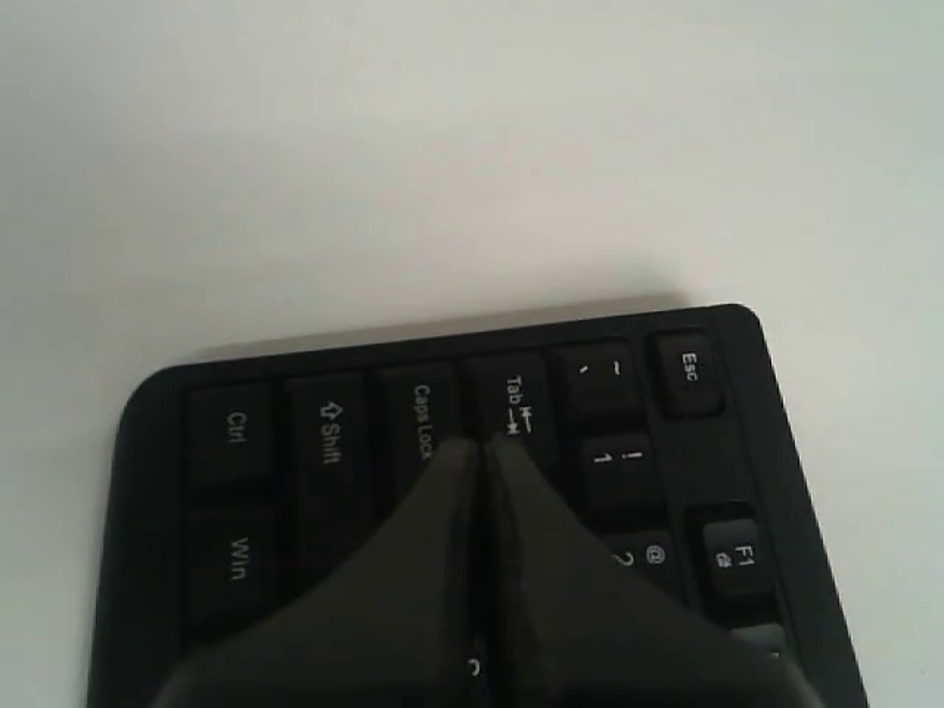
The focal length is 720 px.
Question: Depth reading at the keyboard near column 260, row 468? Reply in plain English.
Answer: The keyboard sits about 14.3 centimeters away.

Question: Left or right of the gripper: the keyboard? Reply in plain English.
Answer: It's left for the keyboard.

